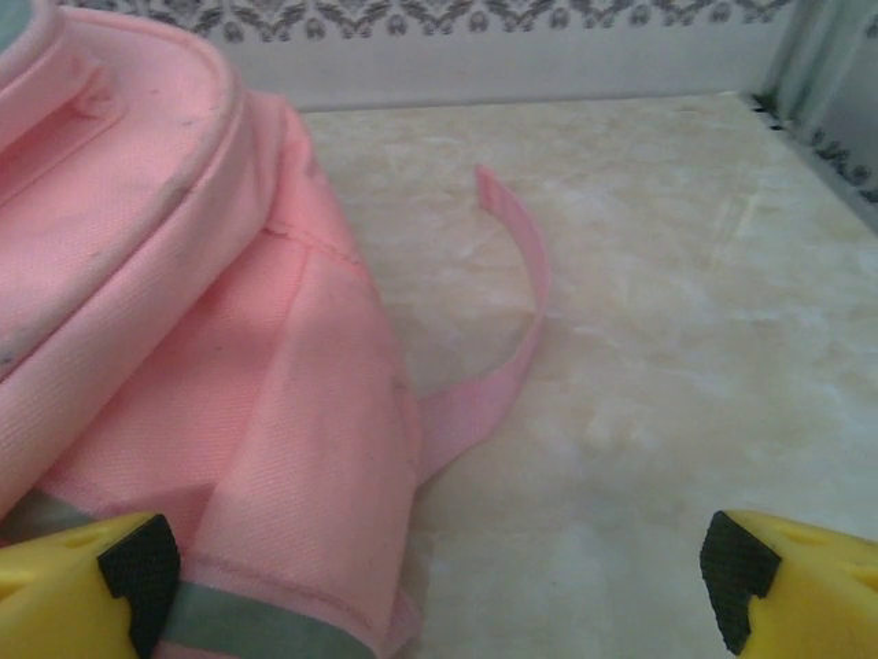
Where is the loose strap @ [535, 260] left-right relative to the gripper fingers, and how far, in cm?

Right by 4.9 centimetres

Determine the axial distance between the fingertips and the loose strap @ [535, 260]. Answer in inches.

Around 7.6 inches

